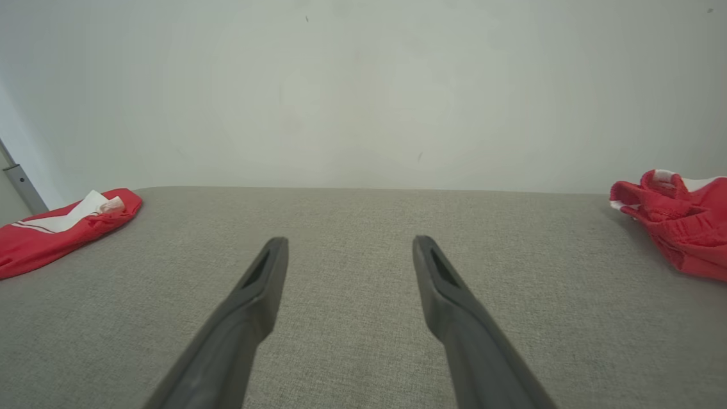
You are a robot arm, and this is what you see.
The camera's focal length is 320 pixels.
Checking: how far is pixel (458, 33) from my camera right now, in metres? Roughly is fine. Number only. -> 0.48
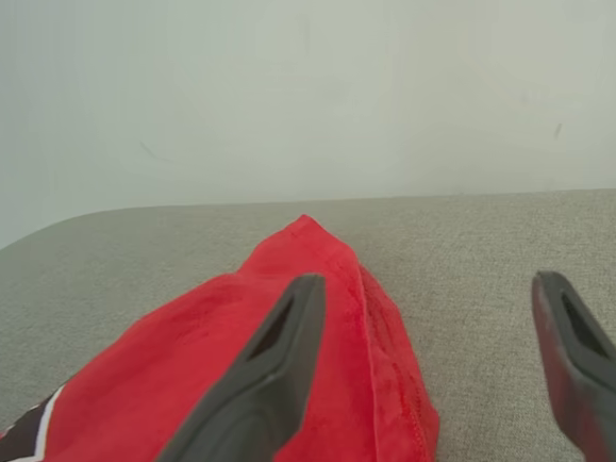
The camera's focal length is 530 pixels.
Checking: how far is pixel (311, 195) from my camera right now, in metres? Roughly is fine. Number only. -> 0.67
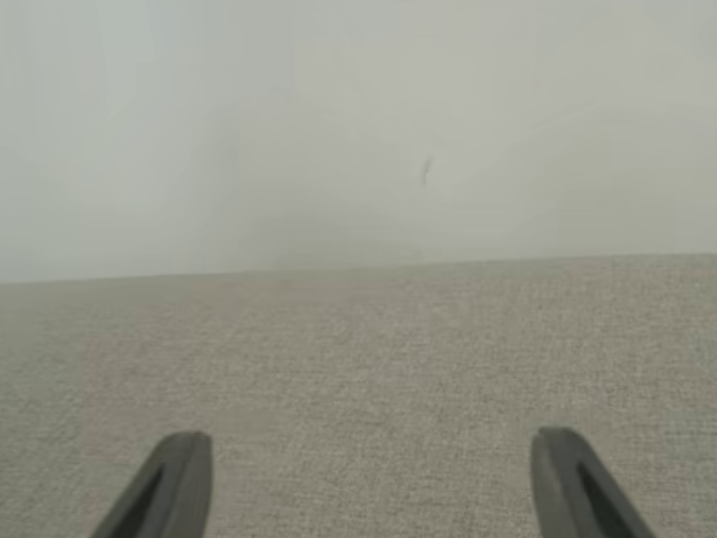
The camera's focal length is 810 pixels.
Checking: how far is pixel (434, 73) from my camera right now, in metres? Roughly is fine. Number only. -> 0.51
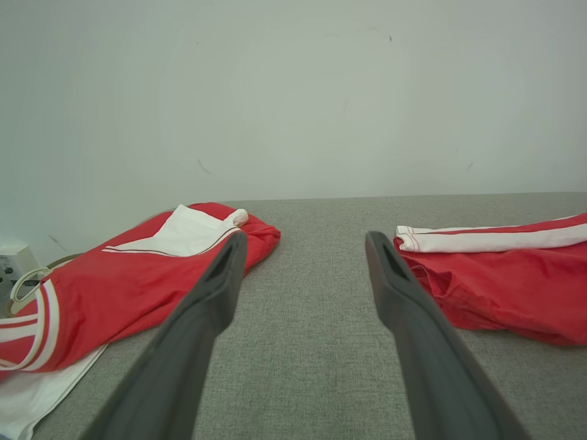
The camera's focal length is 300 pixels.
Checking: how far is pixel (429, 37) from my camera right now, in metres? Roughly is fine. Number only. -> 0.51
